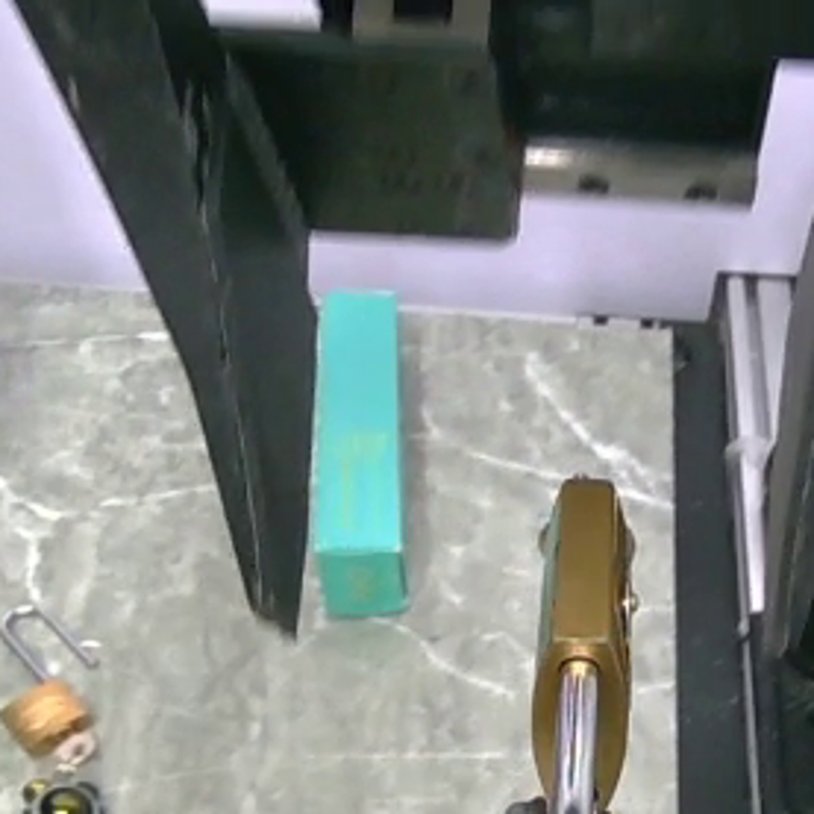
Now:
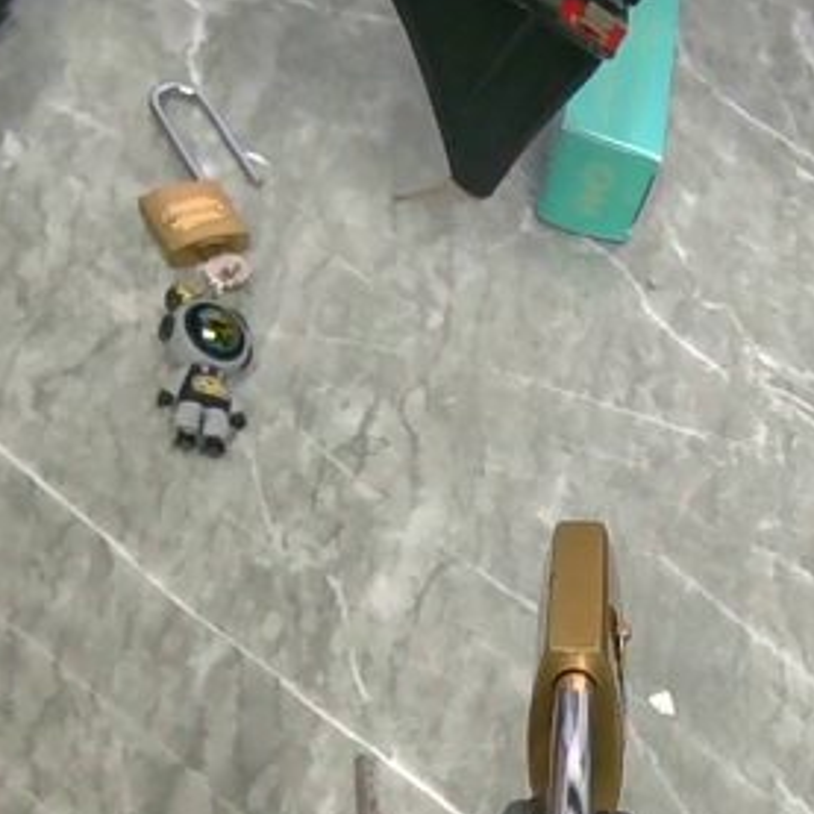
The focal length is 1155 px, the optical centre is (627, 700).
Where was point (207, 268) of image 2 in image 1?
[61, 752]
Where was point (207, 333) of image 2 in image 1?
out of view
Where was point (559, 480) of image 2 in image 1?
out of view
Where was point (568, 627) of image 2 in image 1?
moved
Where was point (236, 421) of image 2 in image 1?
out of view
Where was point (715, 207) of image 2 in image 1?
[481, 549]
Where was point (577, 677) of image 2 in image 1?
moved
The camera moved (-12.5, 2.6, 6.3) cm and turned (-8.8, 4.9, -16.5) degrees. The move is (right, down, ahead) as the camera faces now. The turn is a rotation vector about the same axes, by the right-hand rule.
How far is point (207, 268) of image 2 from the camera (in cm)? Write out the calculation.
Same point in image 1: (61, 752)
Lens distortion: small
With the camera's turn undone = (61, 752) rotated by (8.8, -4.9, 16.5) degrees = (-41, 386)
Parallax in x = -41 − 207 = -248 px
Pixels from centre = -41 − 627 = -668 px
Depth = (focal length × move right − pixels from centre × move ahead) / parallax = (1155 × (-12.5) − (-668) × 6.3) / (-248) = (-14437.5 − (-4208.4)) / (-248) = -10229.1 / (-248) = 41.2 cm
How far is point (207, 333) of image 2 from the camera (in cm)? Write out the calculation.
Same point in image 1: out of view, so can't triangulate
Estimated depth ≈ 38.0 cm
